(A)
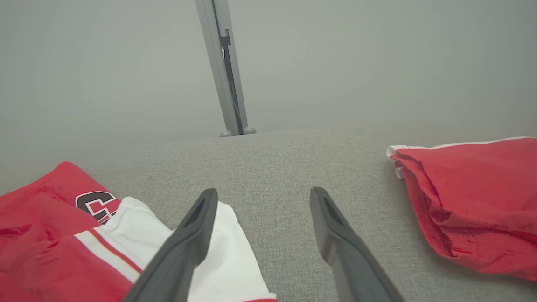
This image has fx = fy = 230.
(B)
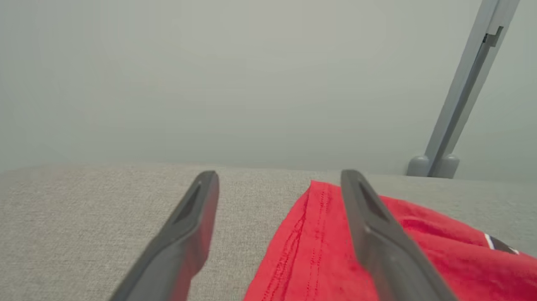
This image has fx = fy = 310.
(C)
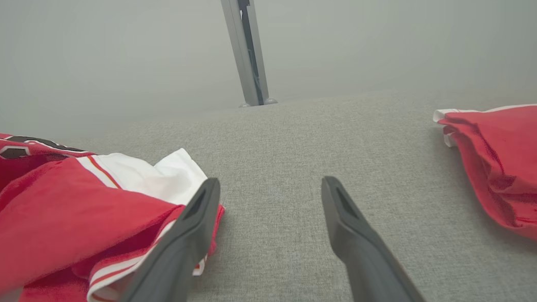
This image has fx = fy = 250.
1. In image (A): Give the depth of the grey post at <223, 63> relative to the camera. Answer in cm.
Approx. 61.9cm.
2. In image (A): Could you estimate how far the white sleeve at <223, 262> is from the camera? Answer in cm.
Approx. 17.5cm.
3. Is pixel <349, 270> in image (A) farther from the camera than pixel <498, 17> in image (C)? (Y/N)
N.
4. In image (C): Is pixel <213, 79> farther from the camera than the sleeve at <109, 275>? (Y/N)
Y.
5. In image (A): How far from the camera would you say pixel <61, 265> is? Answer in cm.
Approx. 13.5cm.
